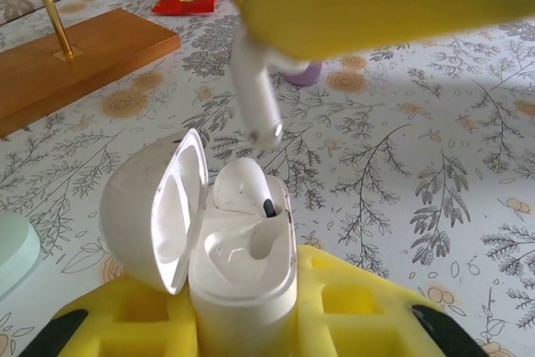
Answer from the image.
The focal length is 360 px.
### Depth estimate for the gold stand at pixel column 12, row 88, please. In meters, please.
0.337 meters

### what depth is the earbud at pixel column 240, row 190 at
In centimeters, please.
8.4 centimeters

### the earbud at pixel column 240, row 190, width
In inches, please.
0.5 inches

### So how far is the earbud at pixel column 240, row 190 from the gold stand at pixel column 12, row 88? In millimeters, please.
339 millimeters

